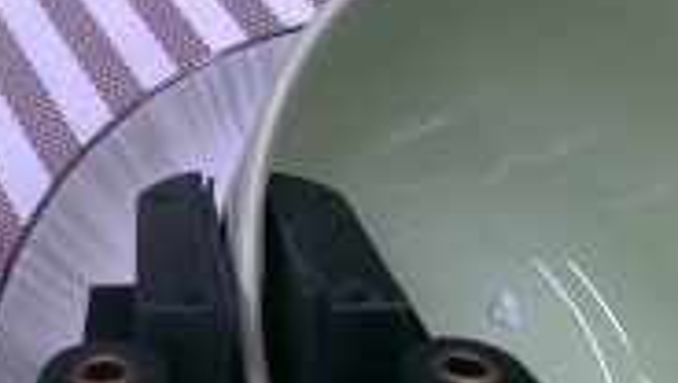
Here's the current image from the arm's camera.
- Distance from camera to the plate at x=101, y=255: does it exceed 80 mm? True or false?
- true
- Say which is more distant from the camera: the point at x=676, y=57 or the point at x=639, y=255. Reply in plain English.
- It's the point at x=639, y=255.
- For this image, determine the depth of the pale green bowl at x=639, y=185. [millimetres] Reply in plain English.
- It's roughly 180 mm from the lens.
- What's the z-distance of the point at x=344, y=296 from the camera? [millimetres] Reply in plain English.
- About 79 mm from the camera.
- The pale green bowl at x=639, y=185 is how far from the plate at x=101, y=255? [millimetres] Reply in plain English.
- 112 mm or so.
